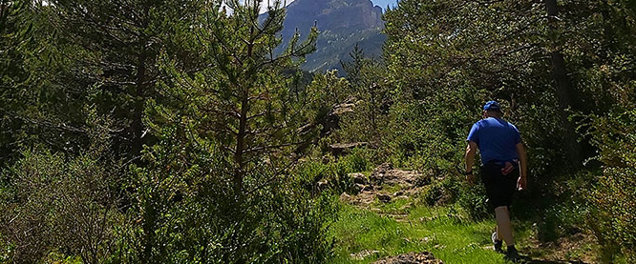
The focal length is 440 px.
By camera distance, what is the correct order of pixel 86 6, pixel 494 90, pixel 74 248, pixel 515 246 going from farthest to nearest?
pixel 86 6
pixel 494 90
pixel 515 246
pixel 74 248

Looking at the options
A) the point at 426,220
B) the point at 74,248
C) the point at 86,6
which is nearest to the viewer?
the point at 74,248

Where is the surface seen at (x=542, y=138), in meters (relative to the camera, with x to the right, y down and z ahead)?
(4.10, 0.13, 7.93)

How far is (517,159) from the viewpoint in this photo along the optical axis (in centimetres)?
540

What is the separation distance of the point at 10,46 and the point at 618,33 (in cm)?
1325

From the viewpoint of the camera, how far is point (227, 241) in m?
3.84

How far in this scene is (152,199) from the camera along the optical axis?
10.6 feet

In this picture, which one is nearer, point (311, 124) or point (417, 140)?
point (311, 124)

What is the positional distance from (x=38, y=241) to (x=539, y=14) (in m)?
8.14

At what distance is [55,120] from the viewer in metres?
12.4

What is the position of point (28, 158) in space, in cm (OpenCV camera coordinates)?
(-487, 46, 762)

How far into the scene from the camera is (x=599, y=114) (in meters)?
7.33

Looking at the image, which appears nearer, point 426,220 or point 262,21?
point 262,21

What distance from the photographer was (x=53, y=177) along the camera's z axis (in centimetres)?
633

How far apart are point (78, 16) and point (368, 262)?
36.7 feet

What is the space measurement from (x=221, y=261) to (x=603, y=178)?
4207mm

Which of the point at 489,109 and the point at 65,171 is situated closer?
the point at 489,109

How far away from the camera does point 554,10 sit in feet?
24.3

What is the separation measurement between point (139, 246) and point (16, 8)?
447 inches

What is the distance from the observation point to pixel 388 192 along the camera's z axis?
11667 mm

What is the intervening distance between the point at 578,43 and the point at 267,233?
5680 mm

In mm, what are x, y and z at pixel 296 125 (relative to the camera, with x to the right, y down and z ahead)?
(-296, -89, 6250)

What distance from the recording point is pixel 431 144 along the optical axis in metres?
9.83
